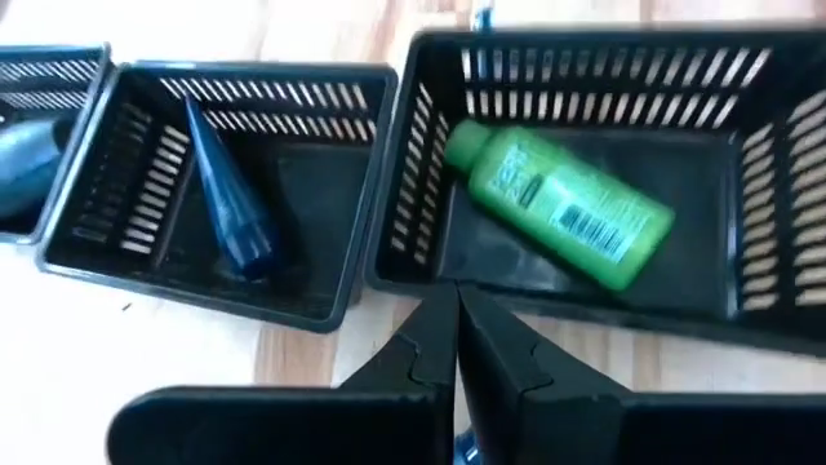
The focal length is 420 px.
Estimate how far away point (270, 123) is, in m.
0.233
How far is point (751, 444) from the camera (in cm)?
3.6
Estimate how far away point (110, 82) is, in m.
0.215
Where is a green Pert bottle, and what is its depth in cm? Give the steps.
Location: (572, 207)
Endpoints: (456, 128), (650, 256)
Size in the image = sqrt((650 - 456)**2 + (256 - 128)**2) = 232 px
Physical size ~ 10.0 cm
Depth = focal length * physical size / size in the image = 420 * 10.0 / 232 = 18.1 cm
